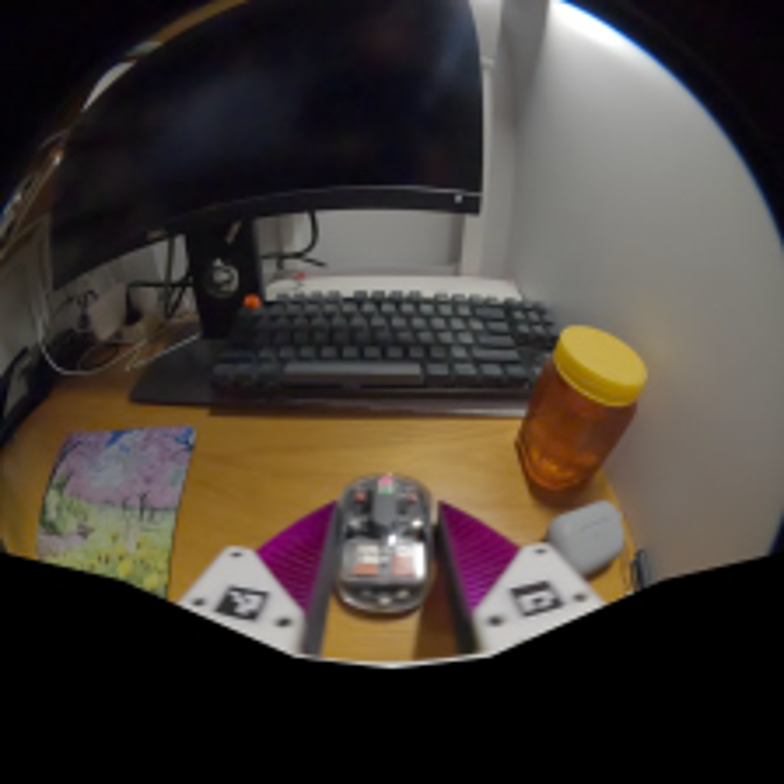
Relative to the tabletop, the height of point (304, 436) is 0.0 cm.
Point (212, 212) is 19.0 cm above the tabletop.
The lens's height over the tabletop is 20.3 cm.
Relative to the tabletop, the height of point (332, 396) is 2.2 cm.
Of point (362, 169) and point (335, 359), point (335, 359) is lower.
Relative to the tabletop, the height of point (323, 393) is 2.6 cm.
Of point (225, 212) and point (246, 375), point (225, 212) is higher.
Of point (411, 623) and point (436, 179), point (436, 179) is higher.
